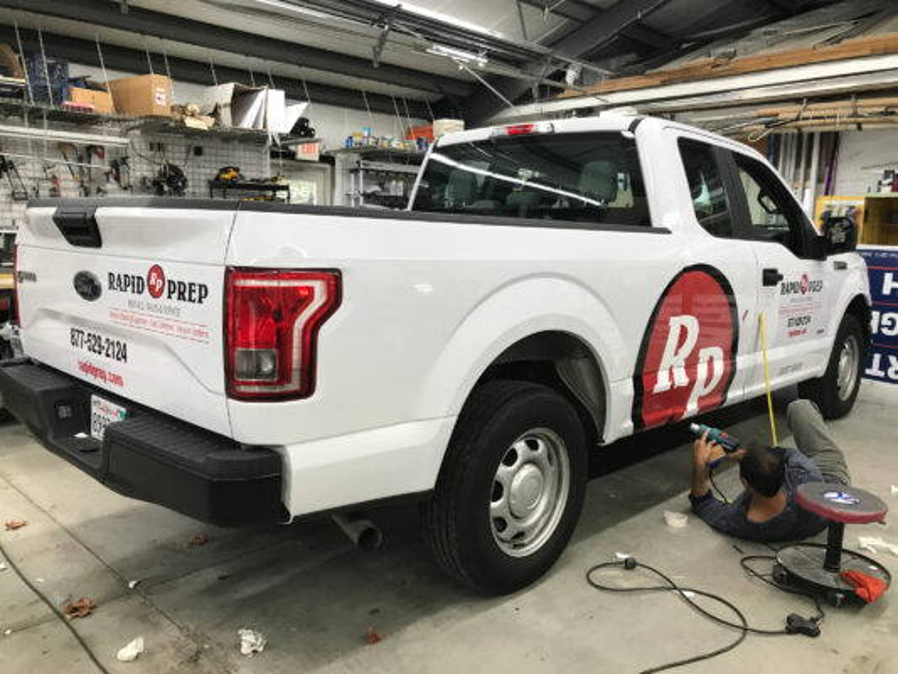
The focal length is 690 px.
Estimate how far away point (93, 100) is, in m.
5.37
